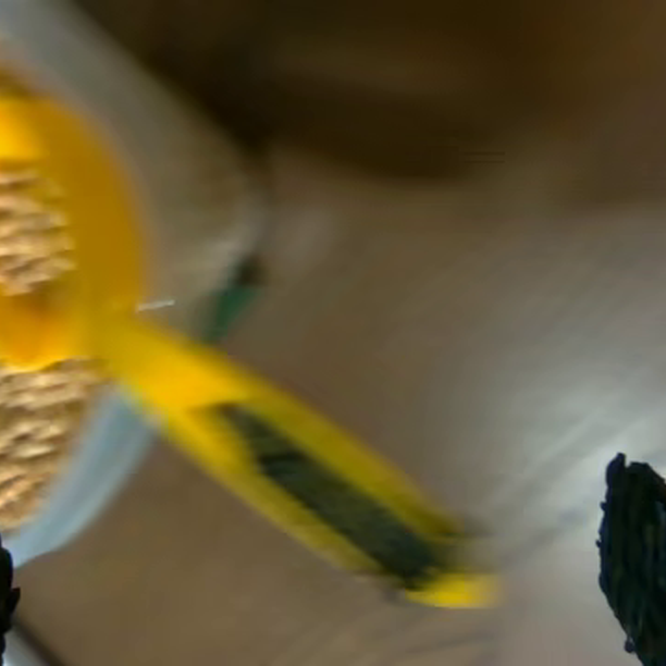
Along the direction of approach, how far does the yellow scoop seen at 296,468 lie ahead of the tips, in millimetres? That'd be 14 mm.
